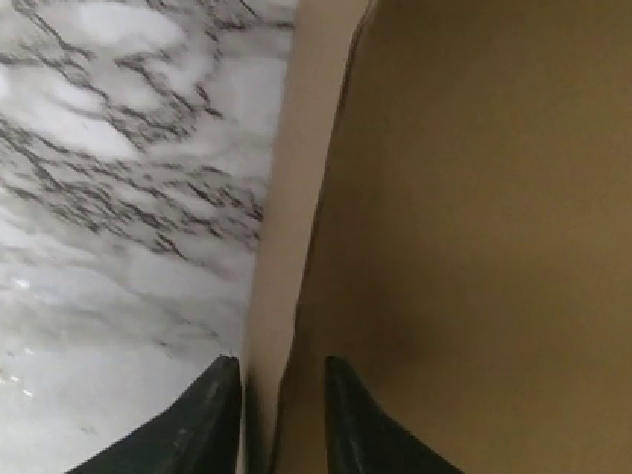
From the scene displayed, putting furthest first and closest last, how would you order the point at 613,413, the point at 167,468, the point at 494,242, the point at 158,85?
the point at 613,413
the point at 494,242
the point at 158,85
the point at 167,468

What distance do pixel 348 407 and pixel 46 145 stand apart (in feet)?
0.276

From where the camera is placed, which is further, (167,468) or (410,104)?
(410,104)

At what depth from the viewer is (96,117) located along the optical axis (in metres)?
0.139

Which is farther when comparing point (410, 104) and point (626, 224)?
point (626, 224)

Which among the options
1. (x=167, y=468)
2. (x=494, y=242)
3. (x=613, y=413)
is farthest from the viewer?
(x=613, y=413)

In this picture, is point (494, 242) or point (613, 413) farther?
point (613, 413)

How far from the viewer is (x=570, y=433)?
18.7 cm

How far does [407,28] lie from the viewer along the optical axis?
145 millimetres

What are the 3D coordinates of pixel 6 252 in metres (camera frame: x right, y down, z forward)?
(-0.068, 0.004, 0.143)

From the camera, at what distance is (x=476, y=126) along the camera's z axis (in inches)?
6.07

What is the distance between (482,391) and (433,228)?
0.050 metres

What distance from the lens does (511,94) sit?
0.154m

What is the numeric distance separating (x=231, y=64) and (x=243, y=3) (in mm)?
12

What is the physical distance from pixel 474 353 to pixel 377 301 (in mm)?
32

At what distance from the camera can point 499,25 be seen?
14.9 centimetres

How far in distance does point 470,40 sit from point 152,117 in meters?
0.071

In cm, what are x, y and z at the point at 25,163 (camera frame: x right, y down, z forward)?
(-6.1, -1.5, 13.9)

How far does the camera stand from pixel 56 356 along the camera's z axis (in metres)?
0.152

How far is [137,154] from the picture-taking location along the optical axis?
0.143 m

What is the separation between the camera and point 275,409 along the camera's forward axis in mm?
128

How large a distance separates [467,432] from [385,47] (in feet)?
0.341

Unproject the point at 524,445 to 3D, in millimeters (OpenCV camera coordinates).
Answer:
(60, 60, 185)
